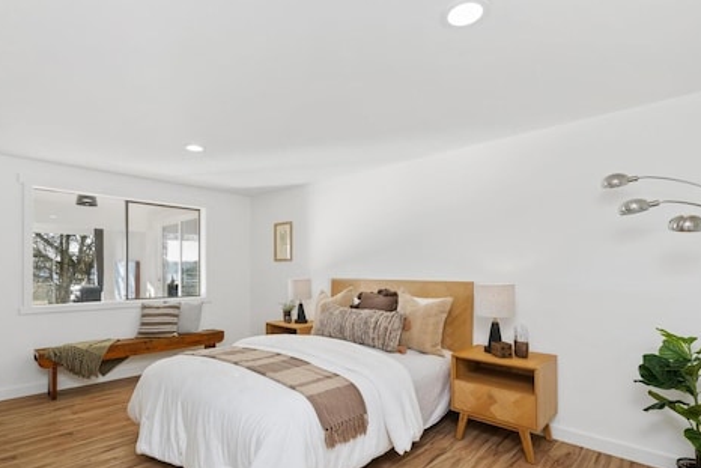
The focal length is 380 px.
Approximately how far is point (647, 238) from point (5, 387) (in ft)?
17.9

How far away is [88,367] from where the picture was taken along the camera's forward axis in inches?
130

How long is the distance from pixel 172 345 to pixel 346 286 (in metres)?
2.10

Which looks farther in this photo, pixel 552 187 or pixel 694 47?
pixel 552 187

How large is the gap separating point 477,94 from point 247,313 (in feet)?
14.1

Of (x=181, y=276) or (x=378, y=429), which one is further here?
(x=181, y=276)

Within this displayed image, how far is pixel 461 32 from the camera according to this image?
5.97 ft

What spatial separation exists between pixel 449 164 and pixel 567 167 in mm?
953

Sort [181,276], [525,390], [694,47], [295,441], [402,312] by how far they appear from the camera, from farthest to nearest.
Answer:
[181,276] → [402,312] → [525,390] → [694,47] → [295,441]

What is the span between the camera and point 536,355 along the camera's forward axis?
284 centimetres

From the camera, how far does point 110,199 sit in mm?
4448

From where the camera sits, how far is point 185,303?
4.55m

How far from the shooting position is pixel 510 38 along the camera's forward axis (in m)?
1.88

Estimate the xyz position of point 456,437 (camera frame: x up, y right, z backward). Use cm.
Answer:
(-155, 80, -280)

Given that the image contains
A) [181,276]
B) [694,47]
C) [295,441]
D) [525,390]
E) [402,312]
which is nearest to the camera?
[295,441]

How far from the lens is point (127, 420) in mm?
2926

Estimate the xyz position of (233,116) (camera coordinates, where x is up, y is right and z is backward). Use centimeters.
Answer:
(80, -82, -266)

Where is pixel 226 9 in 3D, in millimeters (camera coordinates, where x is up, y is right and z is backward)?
(904, -514, -1596)

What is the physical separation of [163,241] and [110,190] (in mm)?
1045

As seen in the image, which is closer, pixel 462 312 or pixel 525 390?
pixel 525 390

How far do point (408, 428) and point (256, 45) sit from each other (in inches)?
92.7

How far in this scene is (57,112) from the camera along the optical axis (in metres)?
2.52

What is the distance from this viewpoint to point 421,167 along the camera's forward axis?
148 inches
